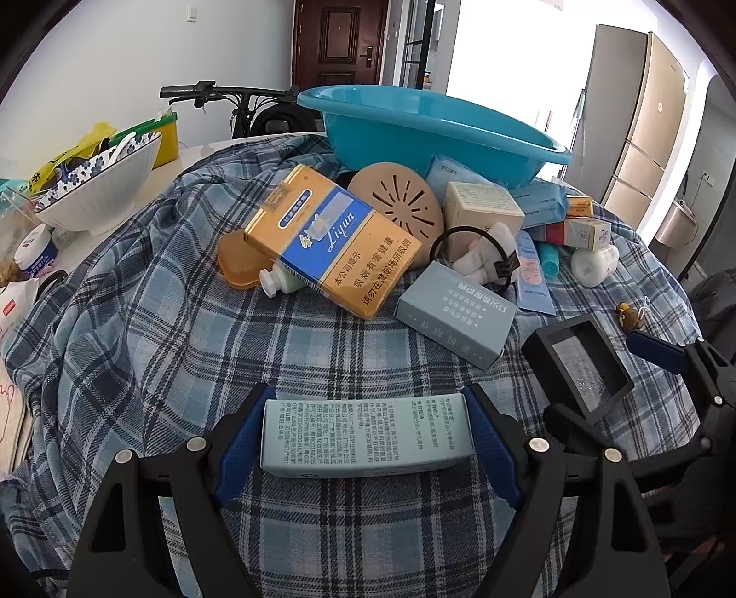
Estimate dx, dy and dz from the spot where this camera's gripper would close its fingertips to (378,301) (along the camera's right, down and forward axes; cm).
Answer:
(0.6, -4.0, 1.8)

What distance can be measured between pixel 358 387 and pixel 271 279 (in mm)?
79

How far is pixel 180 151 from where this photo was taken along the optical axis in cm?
41.1

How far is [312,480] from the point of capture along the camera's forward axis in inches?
4.04

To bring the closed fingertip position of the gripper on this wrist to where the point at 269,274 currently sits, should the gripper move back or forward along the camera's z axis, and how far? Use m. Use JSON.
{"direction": "forward", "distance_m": 0.029}

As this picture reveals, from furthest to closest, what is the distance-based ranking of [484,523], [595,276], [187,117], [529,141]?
[187,117] > [529,141] > [595,276] > [484,523]

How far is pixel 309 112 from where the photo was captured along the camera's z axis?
0.916 metres

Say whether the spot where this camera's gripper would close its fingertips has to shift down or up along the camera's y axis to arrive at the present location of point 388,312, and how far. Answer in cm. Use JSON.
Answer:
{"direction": "up", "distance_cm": 3.4}

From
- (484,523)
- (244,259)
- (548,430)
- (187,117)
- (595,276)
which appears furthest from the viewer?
(187,117)

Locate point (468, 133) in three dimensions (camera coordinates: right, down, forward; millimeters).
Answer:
(74, -131, 169)

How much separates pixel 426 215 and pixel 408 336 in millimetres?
94

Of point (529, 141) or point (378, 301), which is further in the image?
point (529, 141)

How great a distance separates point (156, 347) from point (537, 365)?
215 mm

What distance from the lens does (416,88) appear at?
1.874m

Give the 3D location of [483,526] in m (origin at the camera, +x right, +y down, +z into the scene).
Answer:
(0.053, 0.098, 0.092)

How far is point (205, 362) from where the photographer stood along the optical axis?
0.446 ft

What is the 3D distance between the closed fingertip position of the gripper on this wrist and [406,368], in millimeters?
27

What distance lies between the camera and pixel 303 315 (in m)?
0.165

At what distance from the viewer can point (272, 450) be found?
8.7cm

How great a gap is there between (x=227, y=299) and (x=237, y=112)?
0.711 m

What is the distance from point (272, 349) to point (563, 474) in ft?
0.473

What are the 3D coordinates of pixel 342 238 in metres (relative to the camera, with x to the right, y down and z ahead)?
(-0.013, -0.039, 0.147)

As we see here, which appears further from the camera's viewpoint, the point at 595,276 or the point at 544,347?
the point at 595,276

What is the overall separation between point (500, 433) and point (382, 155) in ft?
0.789

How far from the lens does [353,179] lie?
0.577 ft

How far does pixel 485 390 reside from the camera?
138mm

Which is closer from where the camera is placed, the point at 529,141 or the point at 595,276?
the point at 595,276
